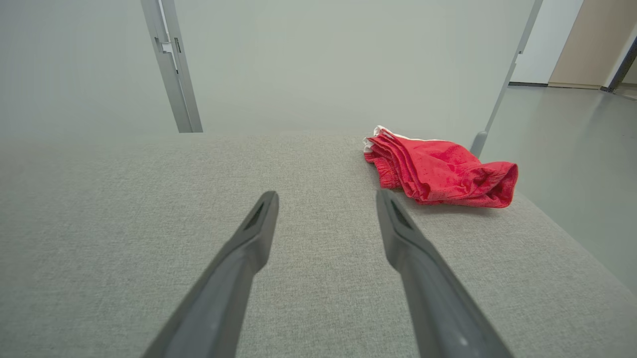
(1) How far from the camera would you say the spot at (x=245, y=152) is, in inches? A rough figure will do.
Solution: 15in
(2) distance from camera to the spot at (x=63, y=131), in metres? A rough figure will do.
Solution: 0.71m
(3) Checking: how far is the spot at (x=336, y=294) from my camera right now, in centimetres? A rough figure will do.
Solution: 20cm
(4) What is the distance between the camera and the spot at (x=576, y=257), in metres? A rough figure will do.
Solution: 0.25m
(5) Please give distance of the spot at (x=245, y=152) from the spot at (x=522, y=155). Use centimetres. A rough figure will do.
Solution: 179cm
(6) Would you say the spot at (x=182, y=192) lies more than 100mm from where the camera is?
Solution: Yes
